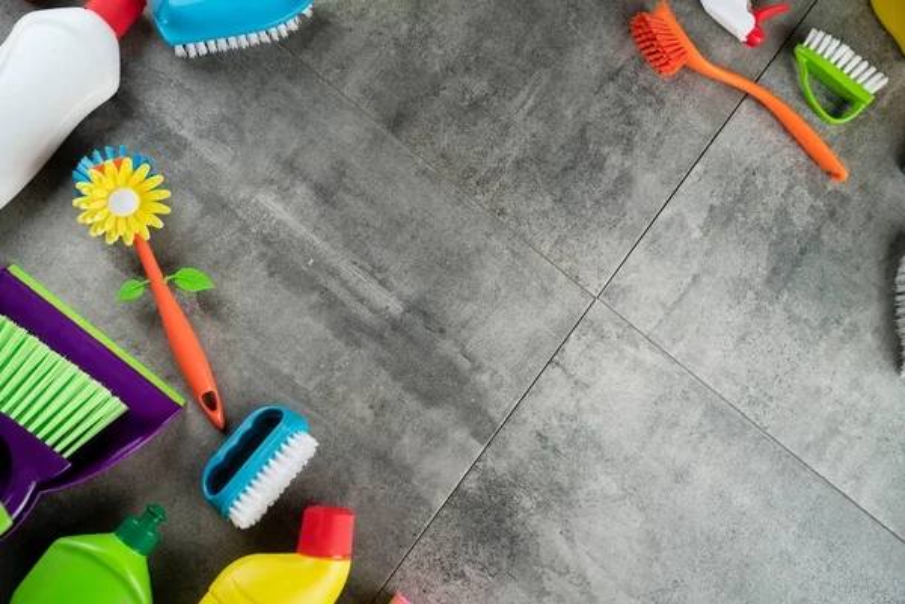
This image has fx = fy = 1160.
The flower-shaped scrub brush at pixel column 130, row 219 — depth?
A. 48.0 cm
B. 24.0 cm
C. 95.8 cm
=> C
Find the distance between the orange brush handle at pixel column 183, row 340 and the blue brush grip at pixel column 254, row 459.
A. 8.5 cm
B. 17.1 cm
C. 12.0 cm
=> C
Camera distance of the orange brush handle at pixel column 183, row 340?
A. 66.5 cm
B. 98.4 cm
=> B
Would you say the red bottle cap at pixel column 326, row 533 sits under 60 cm away from the camera?
A. Yes
B. No
=> B
Estimate the distance from the camera to the blue scrub brush at pixel column 257, row 464.
A. 48.0 cm
B. 189.0 cm
C. 95.2 cm
=> C
Along the viewing direction, how far away is the blue brush grip at pixel column 254, row 459?
A. 201.1 cm
B. 45.2 cm
C. 95.3 cm
=> C
How distant is the red bottle cap at pixel column 326, row 533 from the blue scrub brush at pixel column 257, row 464?
A. 4.0 cm
B. 8.0 cm
=> B
Distance, the flower-shaped scrub brush at pixel column 130, row 219 to pixel column 598, row 88?
A. 82.4 cm
B. 43.3 cm
=> B
